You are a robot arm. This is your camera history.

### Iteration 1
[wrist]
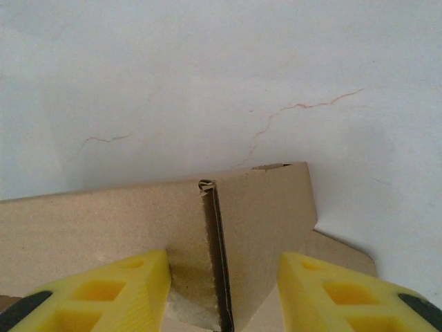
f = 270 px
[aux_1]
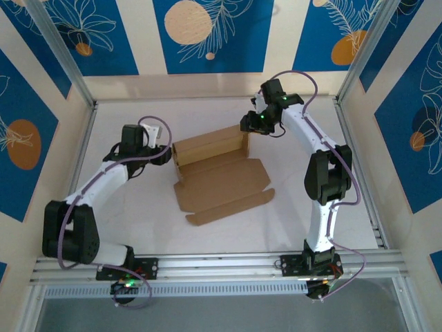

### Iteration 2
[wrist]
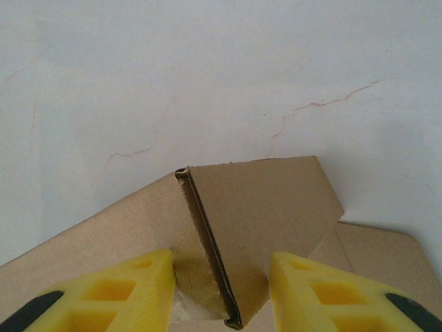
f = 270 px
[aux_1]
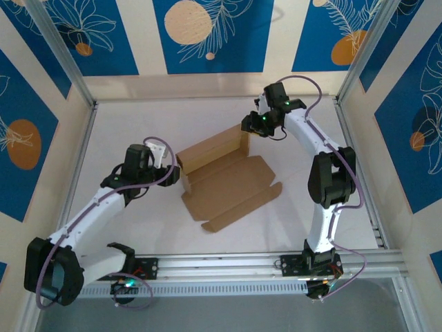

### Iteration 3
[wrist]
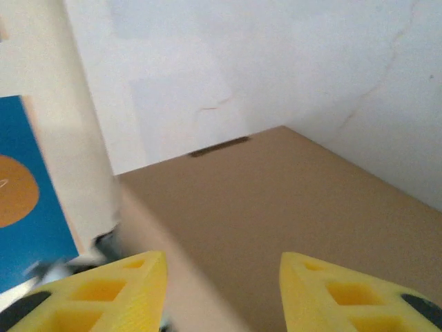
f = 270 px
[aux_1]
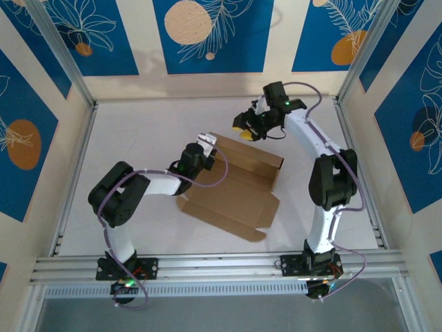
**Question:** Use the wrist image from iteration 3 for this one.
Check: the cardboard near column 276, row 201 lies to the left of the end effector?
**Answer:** No.

